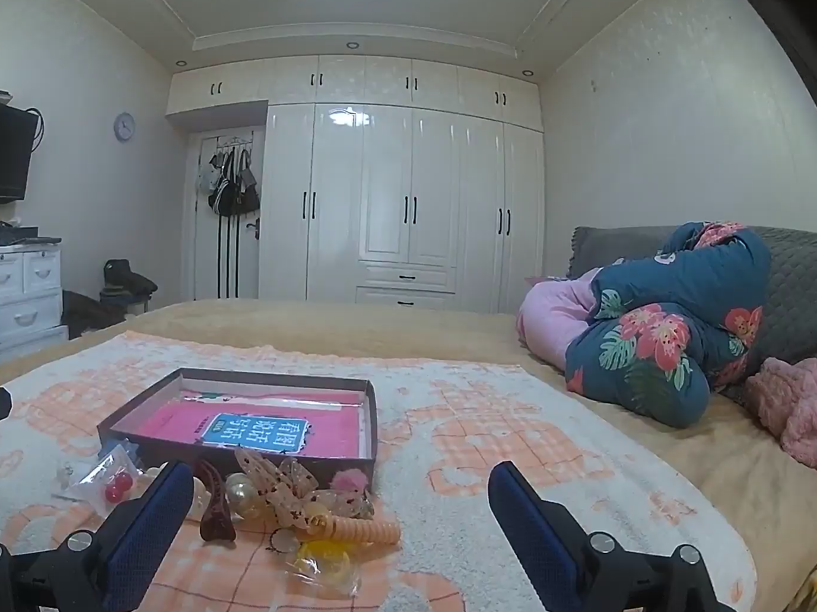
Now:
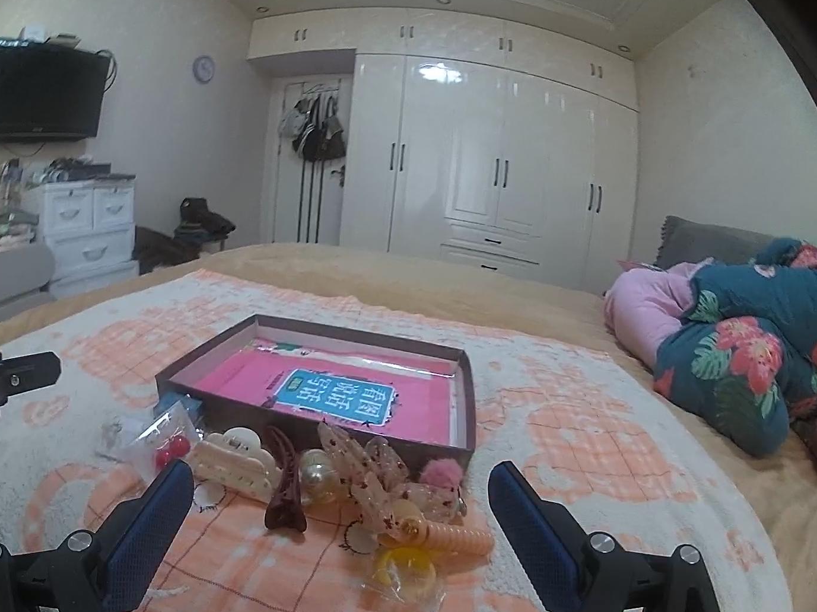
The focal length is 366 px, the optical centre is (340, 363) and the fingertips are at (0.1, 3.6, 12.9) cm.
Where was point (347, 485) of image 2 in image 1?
[263, 496]
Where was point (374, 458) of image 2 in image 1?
[285, 473]
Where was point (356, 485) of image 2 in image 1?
[269, 493]
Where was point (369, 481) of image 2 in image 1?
[280, 488]
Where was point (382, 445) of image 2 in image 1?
[293, 462]
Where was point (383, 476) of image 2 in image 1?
[294, 487]
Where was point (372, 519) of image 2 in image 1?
[284, 516]
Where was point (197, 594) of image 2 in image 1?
[154, 596]
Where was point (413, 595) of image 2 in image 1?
[330, 578]
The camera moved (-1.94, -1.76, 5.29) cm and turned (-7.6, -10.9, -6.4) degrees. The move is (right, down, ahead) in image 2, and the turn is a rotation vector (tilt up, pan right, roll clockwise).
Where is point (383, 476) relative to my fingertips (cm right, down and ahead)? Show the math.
Match in image 1: (294, 487)
Lens distortion: small
Without the rotation = (294, 487) rotated by (7.6, 10.9, 6.4) degrees = (354, 432)
Disparity in y = 432 - 476 = -44 px
Pixels from centre = 432 - 363 = 69 px
Depth = (focal length · move down - pixels from centre · move ahead) / disparity = (366 · (-1.76) - 69 · 5.29) / (-44) = (-644.16 - 365.01) / (-44) = -1009.17 / (-44) = 22.9 cm
Right of the camera ≈ 2.8 cm
Down from the camera ≈ 7.4 cm
From the fingertips = (right, down, depth) - fingertips = (2.8, 7.4, 22.9) - (0.1, 3.6, 12.9) = (2.7, 3.8, 10.0) cm
Would closing now pinch that exact spot? no
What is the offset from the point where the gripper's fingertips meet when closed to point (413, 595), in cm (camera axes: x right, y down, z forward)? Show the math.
Match in image 1: (330, 578)
Lens distortion: too large to triangulate
Depth ≈ 17.3 cm
Right of the camera ≈ 4.1 cm
Down from the camera ≈ 13.1 cm
From the fingertips = (right, down, depth) - fingertips = (4.1, 13.1, 17.3) - (0.1, 3.6, 12.9) = (4.0, 9.5, 4.4) cm
Would closing now pinch that exact spot? no
